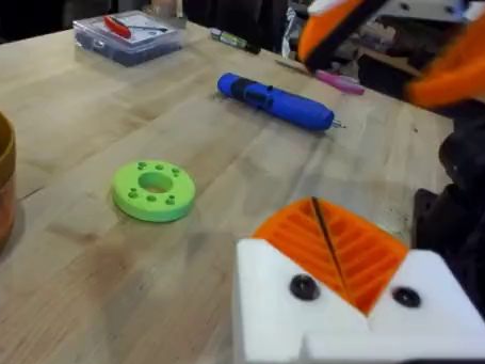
Ignore everything else; how wide is the blue screwdriver? I need it in inches. No need to be exact. Tell me briefly.
Maybe 2 inches.
Which of these two is further from the camera: the blue screwdriver, the white holder? Answer in a sentence.
The blue screwdriver is the more distant one.
How long is the blue screwdriver at its longest point? I need it in inches. No need to be exact. Tell me briefly.
Probably 8 inches.
